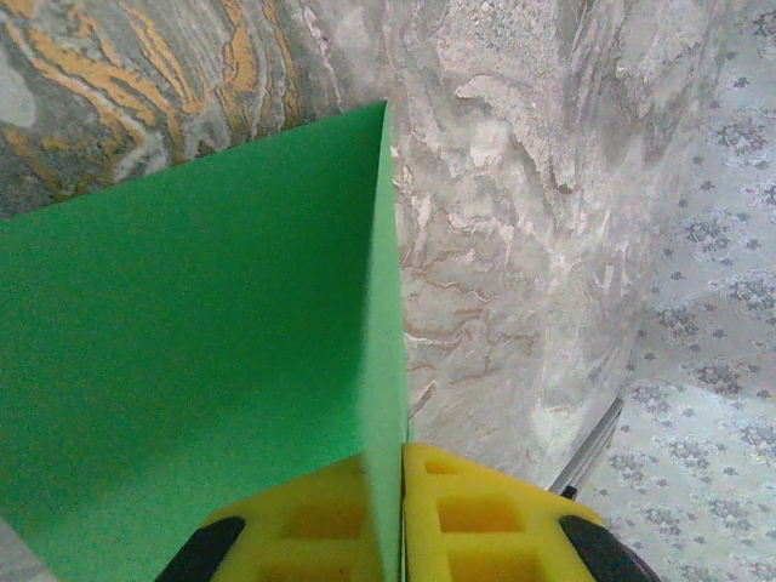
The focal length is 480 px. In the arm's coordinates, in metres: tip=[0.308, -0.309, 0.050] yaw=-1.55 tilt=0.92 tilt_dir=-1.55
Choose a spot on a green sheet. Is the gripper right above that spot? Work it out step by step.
Green sheet: pixel (203, 351)
Going straight down, the gripper lands at: (308, 416)
Error right in the image ≈ -0.017 m
Error up in the image ≈ 0.024 m
Image right, in the arm's axes = (cos(yaw), sin(yaw)) = (cos(-1.55), sin(-1.55)) = (0.021, -1.000)
Image up, in the arm's axes = (-sin(yaw), cos(yaw)) = (1.000, 0.021)
Move = error right × image right + error up × image up = -0.017 × (0.021, -1.000) + 0.024 × (1.000, 0.021) = (0.024, 0.018) m
Target = tip + move = (0.308, -0.309) + (0.024, 0.018) = (0.332, -0.291) m
Length of the move = √(0.024² + 0.018²) = 0.030 m
Lined up (within 0.02 m)? 0.030 ≥ 0.02, so no
